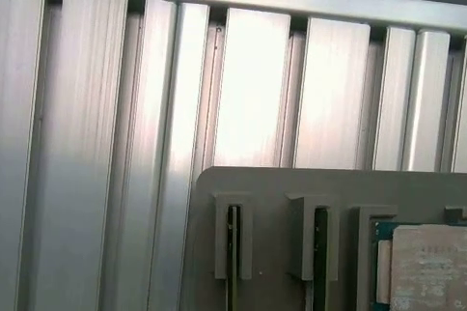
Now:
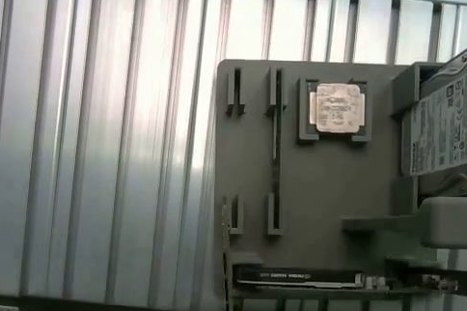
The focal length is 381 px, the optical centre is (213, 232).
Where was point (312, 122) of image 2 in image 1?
[380, 299]
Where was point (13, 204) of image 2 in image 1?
out of view
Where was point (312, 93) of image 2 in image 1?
[382, 242]
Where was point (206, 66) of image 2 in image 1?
[175, 174]
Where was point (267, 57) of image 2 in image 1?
[292, 156]
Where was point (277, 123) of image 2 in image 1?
[312, 303]
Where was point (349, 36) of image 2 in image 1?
[446, 114]
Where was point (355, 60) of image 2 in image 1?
[456, 161]
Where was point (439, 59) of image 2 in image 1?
out of view
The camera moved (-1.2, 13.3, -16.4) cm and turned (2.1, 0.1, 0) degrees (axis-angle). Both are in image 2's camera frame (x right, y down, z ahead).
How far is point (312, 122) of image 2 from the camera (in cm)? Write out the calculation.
Match in image 1: (380, 299)
Lens distortion: small
Corrected for the turn = (380, 299) rotated by (-2.1, -0.1, 0) degrees = (380, 313)
Disparity in y = 313 - 122 = 191 px
Pixels from centre = 313 - 232 = 81 px
Depth = (focal length * move down - pixels from centre * move ahead) / disparity = (381 * 13.3 - 81 * (-16.4)) / 191 = (5067.3 - (-1328.4)) / 191 = 6395.7 / 191 = 33.5 cm
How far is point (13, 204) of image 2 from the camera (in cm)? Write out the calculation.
Match in image 1: out of view, so can't triangulate
Estimated depth ≈ 34.2 cm
